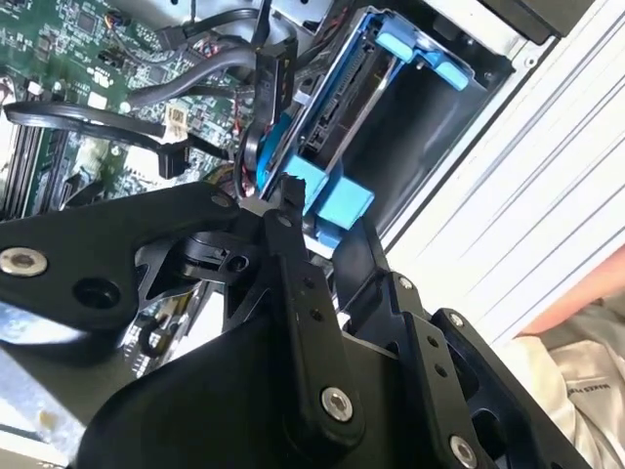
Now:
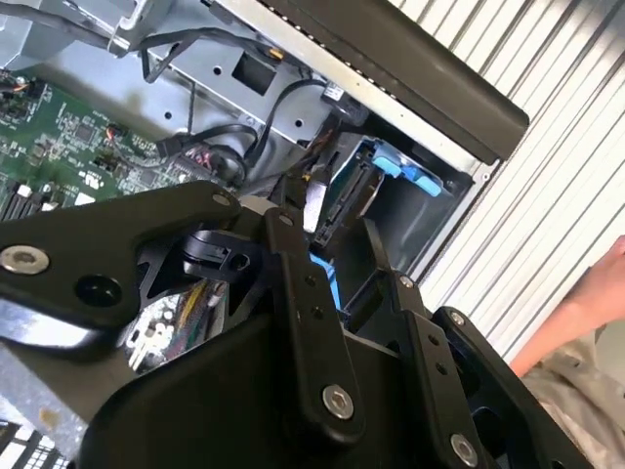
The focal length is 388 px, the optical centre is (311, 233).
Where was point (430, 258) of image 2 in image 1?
[447, 169]
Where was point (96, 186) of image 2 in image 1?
[106, 84]
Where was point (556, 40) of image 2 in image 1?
out of view
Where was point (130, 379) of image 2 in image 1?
on the gripper
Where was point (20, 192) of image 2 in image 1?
[30, 90]
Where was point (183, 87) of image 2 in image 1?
out of view
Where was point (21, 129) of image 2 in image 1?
[24, 18]
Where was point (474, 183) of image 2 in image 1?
[513, 71]
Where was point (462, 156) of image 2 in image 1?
[500, 32]
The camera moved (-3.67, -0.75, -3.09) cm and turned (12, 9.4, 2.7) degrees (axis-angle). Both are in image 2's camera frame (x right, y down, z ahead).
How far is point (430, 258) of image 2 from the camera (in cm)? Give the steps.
Same point in image 1: (447, 169)
Lens distortion: small
Without the rotation = (447, 169) rotated by (-12, -9.4, -2.7) degrees = (376, 247)
Shift in x = 376 - 430 = -54 px
Pixels from centre = 376 - 311 = 65 px
Depth = (focal length × move right - pixels from centre × move ahead) / shift = (388 × (-3.67) - 65 × (-3.09)) / (-54) = (-1423.96 - (-200.85)) / (-54) = -1223.11 / (-54) = 22.7 cm
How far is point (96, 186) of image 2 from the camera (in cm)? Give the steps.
Same point in image 1: (106, 84)
Lens distortion: small
Without the rotation = (106, 84) rotated by (-12, -9.4, -2.7) degrees = (26, 172)
Shift in x = 26 - 96 = -70 px
Pixels from centre = 26 - 311 = -285 px
Depth = (focal length × move right - pixels from centre × move ahead) / shift = (388 × (-3.67) - (-285) × (-3.09)) / (-70) = (-1423.96 - 880.65) / (-70) = -2304.61 / (-70) = 32.9 cm
